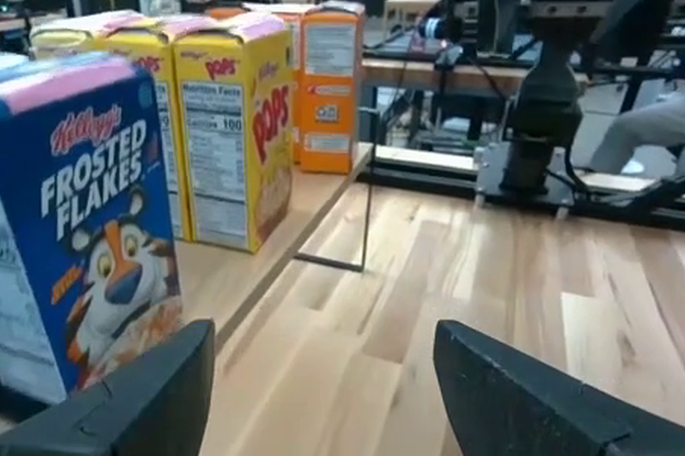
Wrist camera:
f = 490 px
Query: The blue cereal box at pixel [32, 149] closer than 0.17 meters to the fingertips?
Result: Yep.
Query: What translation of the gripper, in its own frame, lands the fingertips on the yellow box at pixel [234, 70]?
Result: Left by 0.037 meters; up by 0.060 meters; forward by 0.169 meters.
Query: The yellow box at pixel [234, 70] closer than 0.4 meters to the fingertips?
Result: Yep.
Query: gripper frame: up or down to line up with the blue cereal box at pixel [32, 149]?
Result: Up.
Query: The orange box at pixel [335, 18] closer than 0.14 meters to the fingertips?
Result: Nope.
